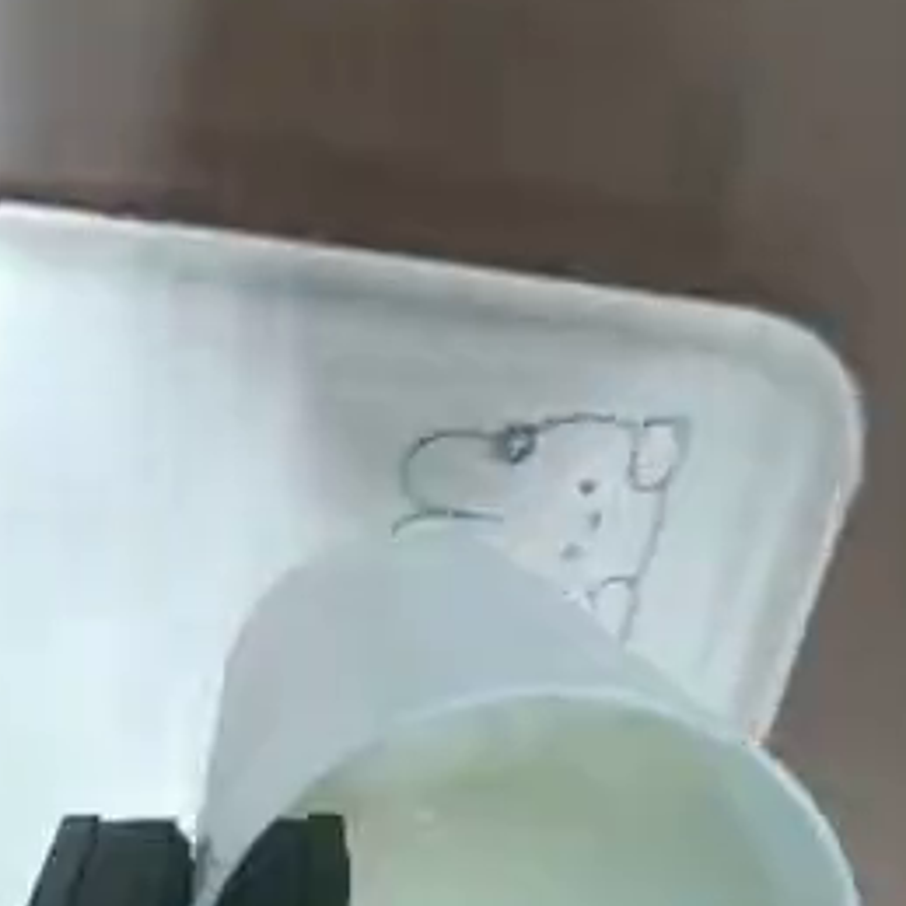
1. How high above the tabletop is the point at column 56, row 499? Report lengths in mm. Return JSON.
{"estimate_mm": 0}
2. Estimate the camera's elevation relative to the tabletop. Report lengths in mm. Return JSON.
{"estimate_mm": 277}
